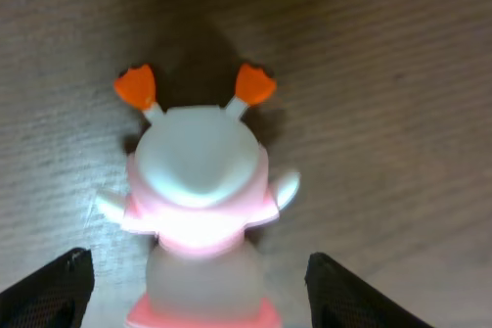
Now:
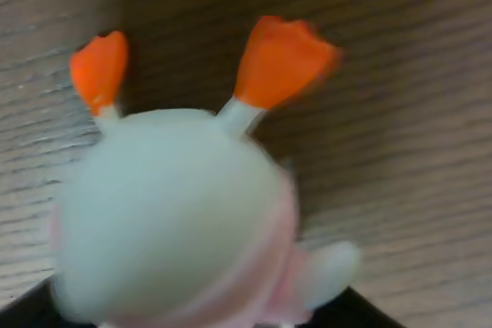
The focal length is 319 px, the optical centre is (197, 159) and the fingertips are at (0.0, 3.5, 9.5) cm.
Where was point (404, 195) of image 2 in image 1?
[317, 167]
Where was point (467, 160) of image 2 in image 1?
[352, 145]
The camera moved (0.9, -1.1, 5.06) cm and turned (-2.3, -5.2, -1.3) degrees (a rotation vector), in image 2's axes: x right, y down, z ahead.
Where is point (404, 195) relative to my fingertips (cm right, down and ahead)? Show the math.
Match in image 1: (317, 167)
Lens distortion: small
Corrected for the turn = (317, 167) rotated by (2.3, 5.2, 1.3) degrees = (351, 157)
Shift in x = 351 - 404 = -53 px
Pixels from centre = 351 - 197 = 154 px
Depth = (focal length * move right - pixels from centre * move ahead) / shift = (319 * 0.9 - 154 * 5.06) / (-53) = (287.1 - 779.24) / (-53) = -492.14 / (-53) = 9.3 cm
Right of the camera = (x - centre x) * depth / focal length = (404 - 197) * 9.3 / 319 = 6.0 cm
Down from the camera = (y - centre y) * depth / focal length = (195 - 159) * 9.3 / 319 = 1.0 cm
From the fingertips = (right, down, depth) - fingertips = (6.0, 1.0, 9.3) - (0.0, 3.5, 9.5) = (6.0, -2.5, -0.2) cm
Would the fingertips close on that exact spot? no
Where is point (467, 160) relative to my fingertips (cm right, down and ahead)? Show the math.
Match in image 1: (352, 145)
Lens distortion: small
Corrected for the turn = (352, 145) rotated by (2.3, 5.2, 1.3) degrees = (390, 135)
Shift in x = 390 - 467 = -77 px
Pixels from centre = 390 - 197 = 193 px
Depth = (focal length * move right - pixels from centre * move ahead) / shift = (319 * 0.9 - 193 * 5.06) / (-77) = (287.1 - 976.58) / (-77) = -689.48 / (-77) = 9.0 cm
Right of the camera = (x - centre x) * depth / focal length = (467 - 197) * 9.0 / 319 = 7.6 cm
Down from the camera = (y - centre y) * depth / focal length = (160 - 159) * 9.0 / 319 = 0.0 cm
From the fingertips = (right, down, depth) - fingertips = (7.6, 0.0, 9.0) - (0.0, 3.5, 9.5) = (7.6, -3.5, -0.5) cm
Would the fingertips close on that exact spot? no
